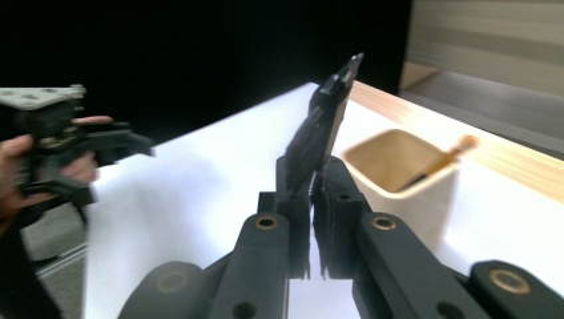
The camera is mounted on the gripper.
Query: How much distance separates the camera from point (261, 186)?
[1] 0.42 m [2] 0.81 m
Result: 1
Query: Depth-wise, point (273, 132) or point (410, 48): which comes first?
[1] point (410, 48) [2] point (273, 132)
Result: 2
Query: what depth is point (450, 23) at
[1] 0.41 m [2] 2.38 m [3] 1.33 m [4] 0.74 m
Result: 3
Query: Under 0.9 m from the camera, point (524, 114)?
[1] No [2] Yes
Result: 1
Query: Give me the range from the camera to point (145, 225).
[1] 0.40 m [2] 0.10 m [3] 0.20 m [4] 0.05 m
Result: 1
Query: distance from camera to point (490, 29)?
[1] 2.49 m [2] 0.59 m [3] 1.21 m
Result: 3
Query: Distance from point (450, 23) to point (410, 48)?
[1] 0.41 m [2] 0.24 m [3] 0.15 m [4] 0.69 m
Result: 2
